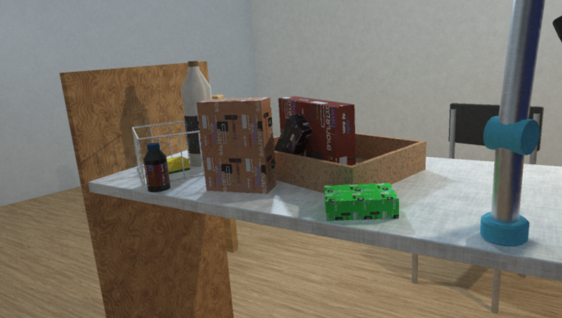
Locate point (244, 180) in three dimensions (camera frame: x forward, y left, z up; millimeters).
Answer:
(996, 87, -51)

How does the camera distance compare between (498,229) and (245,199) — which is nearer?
(498,229)

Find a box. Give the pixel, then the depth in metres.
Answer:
(360, 202), 0.794 metres

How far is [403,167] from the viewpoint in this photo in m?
1.020

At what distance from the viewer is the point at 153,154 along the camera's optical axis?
103.9 centimetres

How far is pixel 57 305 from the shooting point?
6.942 feet

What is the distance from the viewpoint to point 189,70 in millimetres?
1229

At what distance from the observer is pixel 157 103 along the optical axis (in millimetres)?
1375

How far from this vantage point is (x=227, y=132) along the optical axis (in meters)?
0.978

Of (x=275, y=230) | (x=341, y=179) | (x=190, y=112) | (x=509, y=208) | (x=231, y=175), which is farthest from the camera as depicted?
(x=275, y=230)

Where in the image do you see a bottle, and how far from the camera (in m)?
(156, 169), 1.039 m

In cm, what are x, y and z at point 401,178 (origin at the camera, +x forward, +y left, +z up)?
(102.1, -29.3, -4.8)

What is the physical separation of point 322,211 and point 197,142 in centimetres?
53.8

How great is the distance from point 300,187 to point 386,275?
1.381 meters

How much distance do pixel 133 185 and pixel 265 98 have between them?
44.2 cm

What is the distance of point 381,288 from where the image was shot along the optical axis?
6.811 ft

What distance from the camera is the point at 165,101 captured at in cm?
140.6

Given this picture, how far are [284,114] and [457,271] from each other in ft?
5.038

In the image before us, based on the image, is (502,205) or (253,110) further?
(253,110)
